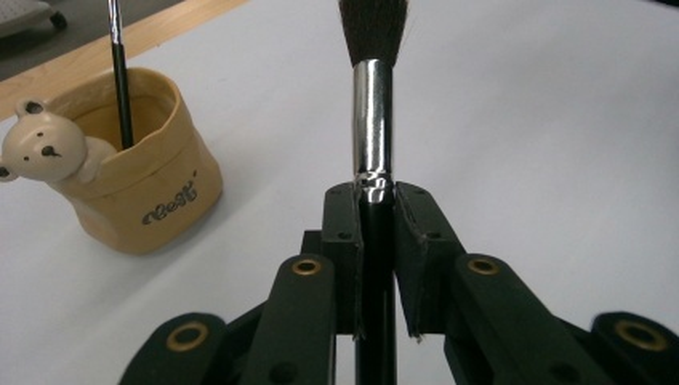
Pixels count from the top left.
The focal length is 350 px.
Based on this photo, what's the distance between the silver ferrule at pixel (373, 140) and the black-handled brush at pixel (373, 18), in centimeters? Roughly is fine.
3 centimeters
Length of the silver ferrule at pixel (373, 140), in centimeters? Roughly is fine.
4 centimeters
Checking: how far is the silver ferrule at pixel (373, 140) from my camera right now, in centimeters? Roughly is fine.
9 centimeters
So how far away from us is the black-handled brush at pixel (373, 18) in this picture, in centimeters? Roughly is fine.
9 centimeters
